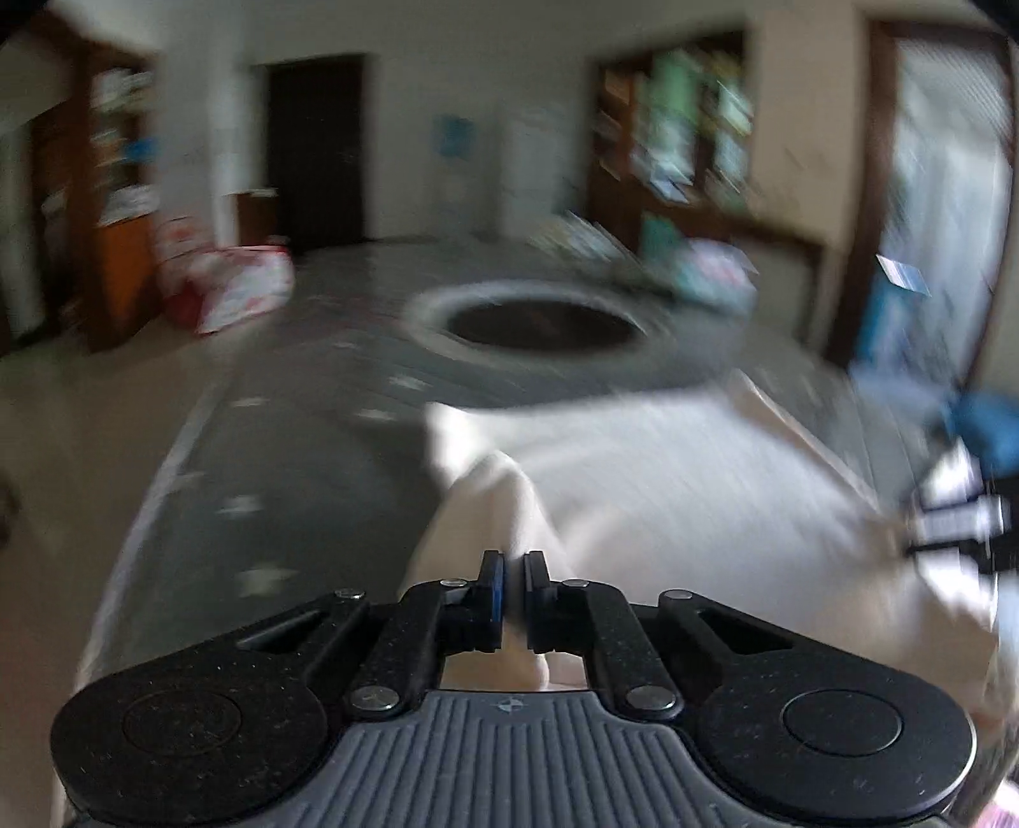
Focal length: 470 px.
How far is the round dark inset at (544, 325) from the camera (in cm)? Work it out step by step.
True size ~ 22.2 cm
Edge pixels: (448, 321), (640, 330)
Size in pixels = sqrt((640 - 448)**2 + (330 - 321)**2) = 192 px
Distance = focal length * true size / size in pixels = 470 * 22.2 / 192 = 54.3 cm
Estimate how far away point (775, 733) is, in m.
0.045
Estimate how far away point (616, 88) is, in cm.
325.0
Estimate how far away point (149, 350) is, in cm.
218.3
